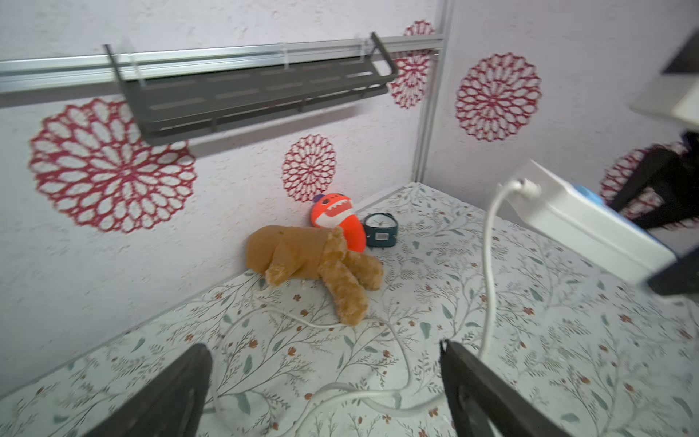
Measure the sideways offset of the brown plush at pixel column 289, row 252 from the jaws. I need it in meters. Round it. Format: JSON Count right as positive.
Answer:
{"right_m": -0.09}
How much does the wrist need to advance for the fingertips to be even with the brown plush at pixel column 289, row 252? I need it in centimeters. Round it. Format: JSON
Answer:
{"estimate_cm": 35}
